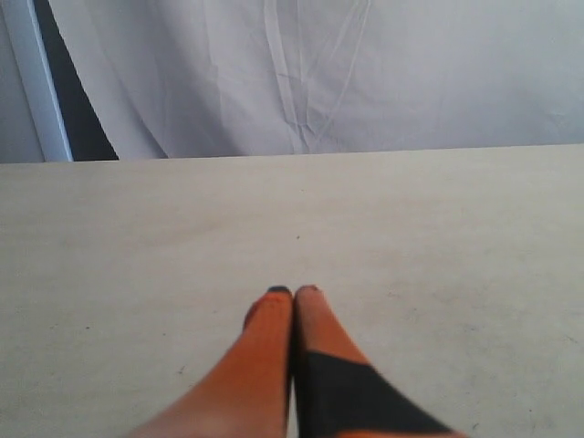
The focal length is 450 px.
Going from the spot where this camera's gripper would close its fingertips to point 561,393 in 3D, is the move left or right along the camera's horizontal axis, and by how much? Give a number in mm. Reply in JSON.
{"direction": "right", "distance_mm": 186}

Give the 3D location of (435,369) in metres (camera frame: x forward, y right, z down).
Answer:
(0.334, 0.107, 0.126)

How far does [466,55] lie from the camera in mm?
788

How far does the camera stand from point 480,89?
2.683 feet

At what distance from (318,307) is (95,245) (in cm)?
43.7

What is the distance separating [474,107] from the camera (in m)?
0.831

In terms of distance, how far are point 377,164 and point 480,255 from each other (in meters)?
0.239

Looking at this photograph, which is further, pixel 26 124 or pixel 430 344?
pixel 26 124

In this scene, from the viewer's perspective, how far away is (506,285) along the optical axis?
41.8 cm

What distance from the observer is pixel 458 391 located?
1.039 feet

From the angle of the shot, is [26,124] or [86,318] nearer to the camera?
[86,318]

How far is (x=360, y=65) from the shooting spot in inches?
30.83

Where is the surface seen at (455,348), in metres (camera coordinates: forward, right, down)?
(0.352, 0.128, 0.116)

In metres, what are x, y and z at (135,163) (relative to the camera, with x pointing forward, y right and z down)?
(0.675, -0.232, -0.052)

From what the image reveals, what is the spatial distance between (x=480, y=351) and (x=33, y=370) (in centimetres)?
33.8

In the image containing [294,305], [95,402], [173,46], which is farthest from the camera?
[173,46]

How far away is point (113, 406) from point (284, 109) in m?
0.596

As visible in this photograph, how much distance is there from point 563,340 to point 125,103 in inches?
29.24

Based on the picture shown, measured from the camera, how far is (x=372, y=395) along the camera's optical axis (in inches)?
2.76

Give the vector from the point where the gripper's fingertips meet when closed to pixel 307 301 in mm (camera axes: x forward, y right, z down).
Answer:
(-14, 2, -8)

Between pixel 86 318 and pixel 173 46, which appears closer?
pixel 86 318

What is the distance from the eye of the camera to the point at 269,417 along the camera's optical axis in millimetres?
63

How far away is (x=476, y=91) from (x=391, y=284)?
54.0 centimetres

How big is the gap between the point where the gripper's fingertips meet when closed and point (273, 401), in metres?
0.052

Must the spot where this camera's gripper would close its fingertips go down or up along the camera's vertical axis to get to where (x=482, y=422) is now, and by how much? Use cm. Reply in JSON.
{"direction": "down", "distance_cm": 11.4}

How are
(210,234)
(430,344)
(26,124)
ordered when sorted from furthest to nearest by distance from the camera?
(26,124) → (210,234) → (430,344)

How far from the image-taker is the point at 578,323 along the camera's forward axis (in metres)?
0.373
